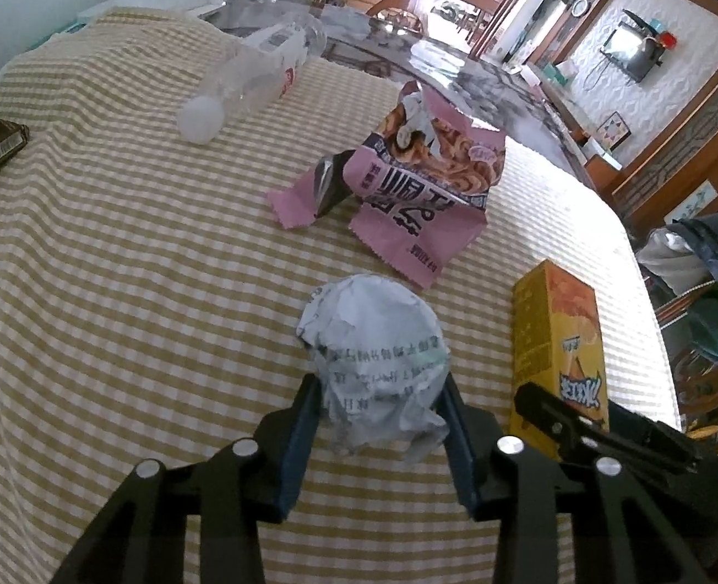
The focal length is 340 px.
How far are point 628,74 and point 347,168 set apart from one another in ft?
11.36

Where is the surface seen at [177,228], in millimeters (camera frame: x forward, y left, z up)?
(168, 102, 36)

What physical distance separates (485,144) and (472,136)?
0.01 meters

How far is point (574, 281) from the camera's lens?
7.89 inches

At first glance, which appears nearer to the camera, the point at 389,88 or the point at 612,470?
the point at 612,470

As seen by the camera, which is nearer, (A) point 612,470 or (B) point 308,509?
(A) point 612,470

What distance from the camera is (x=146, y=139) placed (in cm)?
19.0

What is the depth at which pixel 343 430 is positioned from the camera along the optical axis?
102 mm

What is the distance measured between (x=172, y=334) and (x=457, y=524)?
167 millimetres

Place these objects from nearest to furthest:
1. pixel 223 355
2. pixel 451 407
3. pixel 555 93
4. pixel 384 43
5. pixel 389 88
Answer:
1. pixel 451 407
2. pixel 223 355
3. pixel 389 88
4. pixel 384 43
5. pixel 555 93

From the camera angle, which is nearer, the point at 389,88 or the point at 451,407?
the point at 451,407

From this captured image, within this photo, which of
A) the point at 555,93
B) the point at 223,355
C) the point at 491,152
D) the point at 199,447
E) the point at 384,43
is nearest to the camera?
the point at 199,447

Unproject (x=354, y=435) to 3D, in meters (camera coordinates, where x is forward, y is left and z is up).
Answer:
(0.100, 0.002, -0.045)

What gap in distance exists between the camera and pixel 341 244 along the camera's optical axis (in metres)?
0.20

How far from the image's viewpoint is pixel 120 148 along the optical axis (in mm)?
180

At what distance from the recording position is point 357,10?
1.750 feet

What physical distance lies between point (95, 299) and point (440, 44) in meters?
0.69

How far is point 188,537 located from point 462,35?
208.62 inches

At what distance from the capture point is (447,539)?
5.12 inches

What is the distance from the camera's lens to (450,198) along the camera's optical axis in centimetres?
16.1

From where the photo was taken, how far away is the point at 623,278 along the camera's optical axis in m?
0.30

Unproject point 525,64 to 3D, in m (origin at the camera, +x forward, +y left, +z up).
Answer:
(2.975, -1.898, 2.706)

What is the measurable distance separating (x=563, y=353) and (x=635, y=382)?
16.2cm
